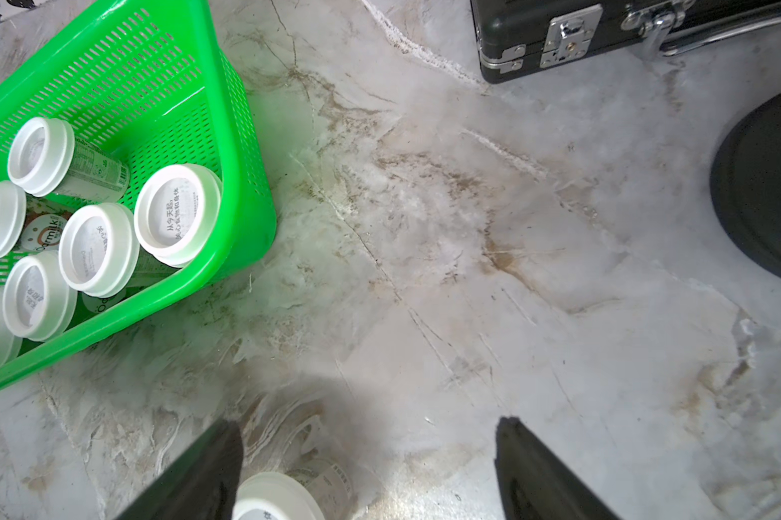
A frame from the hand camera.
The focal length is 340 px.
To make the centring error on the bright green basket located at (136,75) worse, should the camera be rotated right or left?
right

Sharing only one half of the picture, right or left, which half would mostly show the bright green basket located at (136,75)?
left

